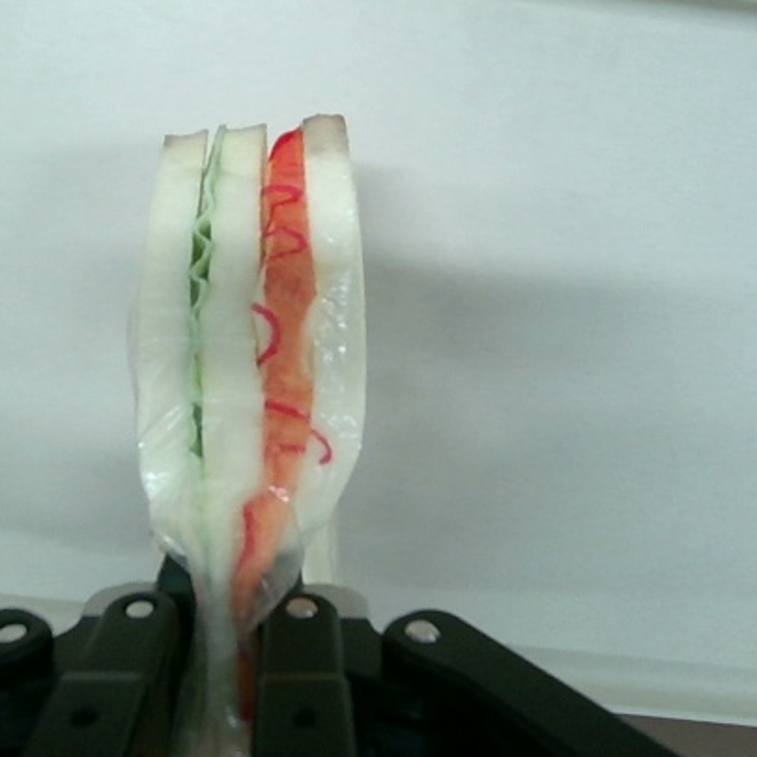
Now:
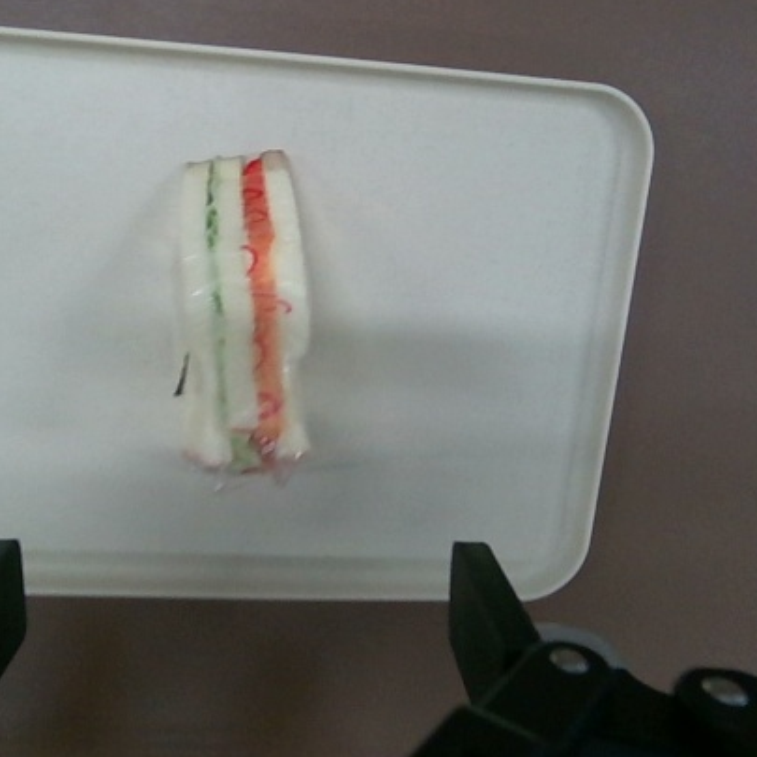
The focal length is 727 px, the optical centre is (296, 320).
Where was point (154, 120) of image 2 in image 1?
[337, 55]
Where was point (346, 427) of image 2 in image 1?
[555, 485]
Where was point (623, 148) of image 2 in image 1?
out of view
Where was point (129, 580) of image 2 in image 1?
hidden
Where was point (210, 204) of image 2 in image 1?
moved
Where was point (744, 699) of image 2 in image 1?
on the gripper
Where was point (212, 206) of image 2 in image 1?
moved
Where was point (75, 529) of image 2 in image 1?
hidden
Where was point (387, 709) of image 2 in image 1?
out of view
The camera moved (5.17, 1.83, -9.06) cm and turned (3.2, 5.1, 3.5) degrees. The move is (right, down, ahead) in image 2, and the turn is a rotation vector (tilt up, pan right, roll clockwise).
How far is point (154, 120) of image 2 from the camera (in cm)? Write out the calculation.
Match in image 1: (337, 55)
Lens distortion: small
Without the rotation = (337, 55) rotated by (-3.2, -5.1, -3.5) degrees = (257, 100)
Disparity in x = 257 − 154 = 103 px
Pixels from centre = 257 − 296 = -39 px
Depth = (focal length × move right − pixels from centre × move ahead) / disparity = (727 × 5.17 − (-39) × (-9.06)) / 103 = (3758.59 − 353.34) / 103 = 3405.25 / 103 = 33.1 cm
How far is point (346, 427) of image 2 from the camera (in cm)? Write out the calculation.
Match in image 1: (555, 485)
Lens distortion: small
Without the rotation = (555, 485) rotated by (-3.2, -5.1, -3.5) degrees = (498, 509)
Disparity in x = 498 − 346 = 152 px
Pixels from centre = 498 − 296 = 202 px
Depth = (focal length × move right − pixels from centre × move ahead) / disparity = (727 × 5.17 − 202 × (-9.06)) / 152 = (3758.59 − (-1830.12)) / 152 = 5588.71 / 152 = 36.8 cm
